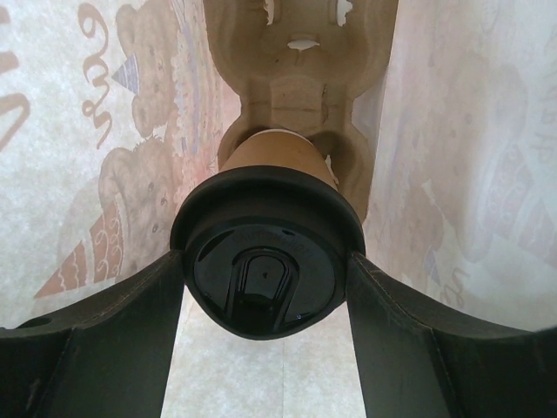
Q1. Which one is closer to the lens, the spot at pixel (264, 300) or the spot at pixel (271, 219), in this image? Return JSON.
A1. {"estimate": "spot at pixel (271, 219)"}

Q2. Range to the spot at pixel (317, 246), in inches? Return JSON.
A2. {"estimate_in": 5.0}

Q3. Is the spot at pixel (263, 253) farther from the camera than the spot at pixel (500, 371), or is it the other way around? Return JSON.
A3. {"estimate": "spot at pixel (263, 253)"}

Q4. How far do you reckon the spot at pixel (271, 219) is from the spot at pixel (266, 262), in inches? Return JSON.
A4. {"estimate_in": 0.8}

